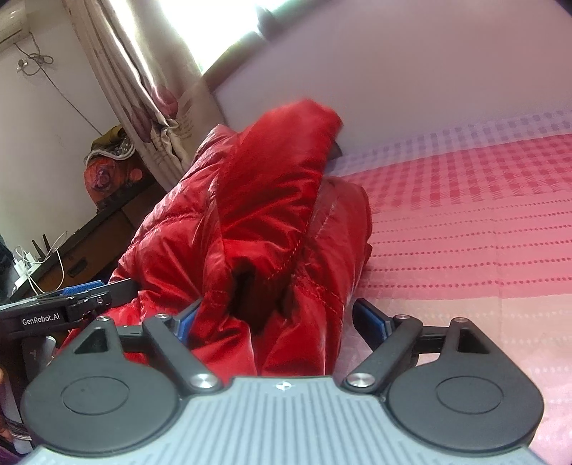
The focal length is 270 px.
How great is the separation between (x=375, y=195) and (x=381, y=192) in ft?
0.04

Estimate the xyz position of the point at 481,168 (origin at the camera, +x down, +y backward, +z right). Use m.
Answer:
(-0.095, -0.264, 0.250)

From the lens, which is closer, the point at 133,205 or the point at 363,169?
the point at 363,169

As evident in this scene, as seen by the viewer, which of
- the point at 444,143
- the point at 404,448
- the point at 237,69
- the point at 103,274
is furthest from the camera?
the point at 103,274

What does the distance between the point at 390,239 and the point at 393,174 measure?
16.7 centimetres

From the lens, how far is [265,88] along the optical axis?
1.927 feet

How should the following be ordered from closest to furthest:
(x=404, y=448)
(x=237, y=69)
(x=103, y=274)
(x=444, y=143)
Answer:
(x=404, y=448) → (x=444, y=143) → (x=237, y=69) → (x=103, y=274)

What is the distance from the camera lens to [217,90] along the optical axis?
0.69 meters

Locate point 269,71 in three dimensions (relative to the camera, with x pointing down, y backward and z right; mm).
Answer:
(-414, -545, -43)

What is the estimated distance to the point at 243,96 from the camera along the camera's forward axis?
0.65m

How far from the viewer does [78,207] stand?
1.08m

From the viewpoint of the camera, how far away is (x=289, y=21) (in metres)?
0.42

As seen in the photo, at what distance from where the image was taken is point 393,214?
295 millimetres

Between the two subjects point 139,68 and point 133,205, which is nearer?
point 139,68

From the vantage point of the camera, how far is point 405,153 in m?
0.42

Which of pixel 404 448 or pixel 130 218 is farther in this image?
pixel 130 218

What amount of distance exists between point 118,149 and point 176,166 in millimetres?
381

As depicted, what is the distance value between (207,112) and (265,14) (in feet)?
1.22

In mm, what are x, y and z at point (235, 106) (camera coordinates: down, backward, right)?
(-395, -691, -151)

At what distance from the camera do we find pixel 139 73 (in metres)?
0.61

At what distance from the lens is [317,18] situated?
386mm

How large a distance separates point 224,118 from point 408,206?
676 millimetres

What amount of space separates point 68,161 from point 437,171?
1614mm
